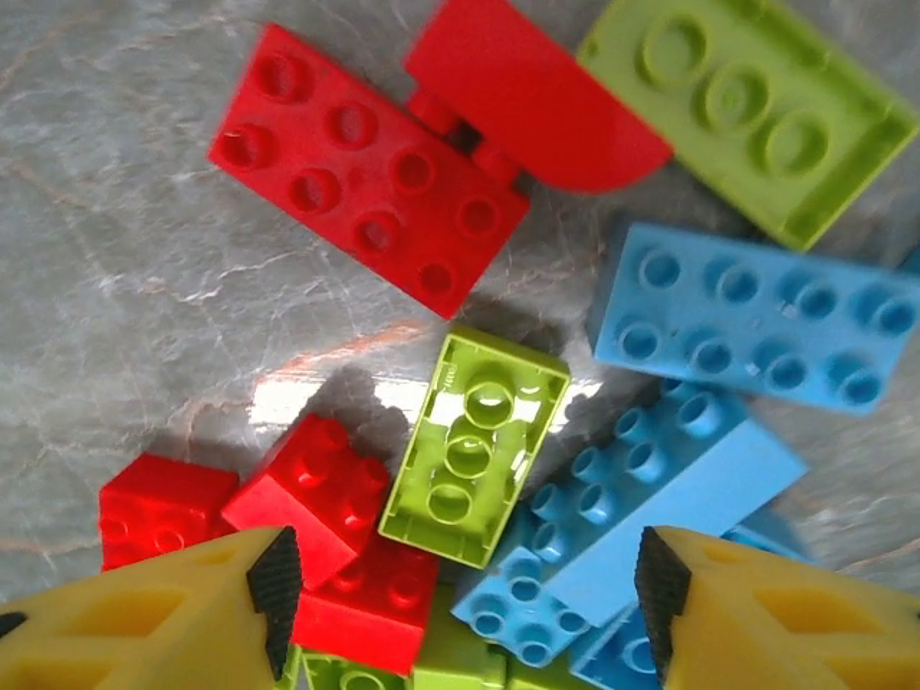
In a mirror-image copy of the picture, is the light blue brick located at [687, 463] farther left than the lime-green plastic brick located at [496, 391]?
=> yes
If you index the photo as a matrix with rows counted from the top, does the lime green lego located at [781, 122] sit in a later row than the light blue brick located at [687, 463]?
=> no
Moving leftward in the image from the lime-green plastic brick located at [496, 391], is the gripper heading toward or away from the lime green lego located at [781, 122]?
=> away from
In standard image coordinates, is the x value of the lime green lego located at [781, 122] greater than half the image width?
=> yes
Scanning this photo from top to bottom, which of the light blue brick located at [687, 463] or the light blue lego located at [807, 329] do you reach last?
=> the light blue brick
